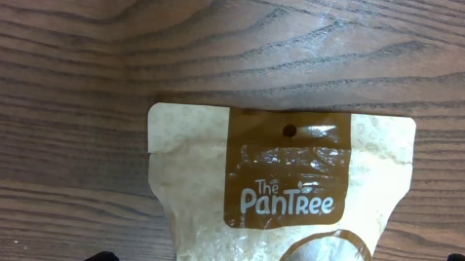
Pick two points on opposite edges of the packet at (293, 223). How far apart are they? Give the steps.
True size ≈ 13.7 cm
Edge pixels: (169, 218), (384, 228)
Size in pixels = sqrt((384 - 169)^2 + (228 - 218)^2) = 215 px
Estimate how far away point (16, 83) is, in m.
0.168
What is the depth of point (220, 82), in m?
0.180
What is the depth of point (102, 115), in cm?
17.9
